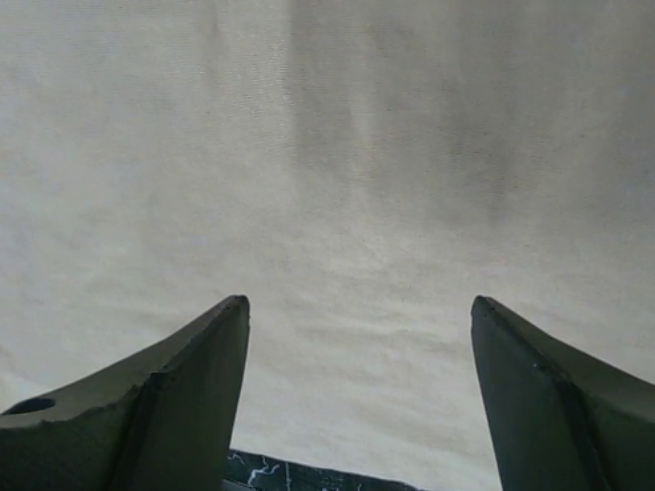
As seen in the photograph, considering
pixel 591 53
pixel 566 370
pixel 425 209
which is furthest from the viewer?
pixel 425 209

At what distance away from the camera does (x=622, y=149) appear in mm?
143

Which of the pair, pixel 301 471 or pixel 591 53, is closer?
pixel 591 53

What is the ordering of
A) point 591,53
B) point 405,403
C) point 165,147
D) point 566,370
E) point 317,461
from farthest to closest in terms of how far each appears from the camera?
point 317,461 → point 405,403 → point 165,147 → point 591,53 → point 566,370

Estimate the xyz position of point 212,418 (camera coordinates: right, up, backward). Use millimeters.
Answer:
(-25, -38, -115)

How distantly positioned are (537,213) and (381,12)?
7.9cm

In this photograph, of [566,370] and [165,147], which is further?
[165,147]

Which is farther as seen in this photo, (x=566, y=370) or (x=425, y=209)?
(x=425, y=209)

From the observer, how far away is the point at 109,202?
0.789 feet

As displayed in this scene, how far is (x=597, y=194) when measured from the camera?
15.3 cm

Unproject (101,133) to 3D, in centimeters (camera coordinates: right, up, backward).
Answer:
(-9.2, 4.6, -21.9)

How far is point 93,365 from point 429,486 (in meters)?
0.21

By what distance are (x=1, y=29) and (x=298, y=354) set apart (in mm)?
180

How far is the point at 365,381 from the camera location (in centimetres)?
24.1

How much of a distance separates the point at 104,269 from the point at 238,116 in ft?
0.42

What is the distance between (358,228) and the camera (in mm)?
194

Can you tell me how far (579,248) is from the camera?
16.4cm

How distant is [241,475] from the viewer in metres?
0.34

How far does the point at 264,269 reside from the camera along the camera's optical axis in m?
0.23

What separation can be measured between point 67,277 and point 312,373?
143 mm

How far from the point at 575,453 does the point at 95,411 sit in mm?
69

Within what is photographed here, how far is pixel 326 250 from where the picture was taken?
20.6 cm

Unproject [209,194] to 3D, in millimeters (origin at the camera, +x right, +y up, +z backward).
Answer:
(-47, 20, -214)
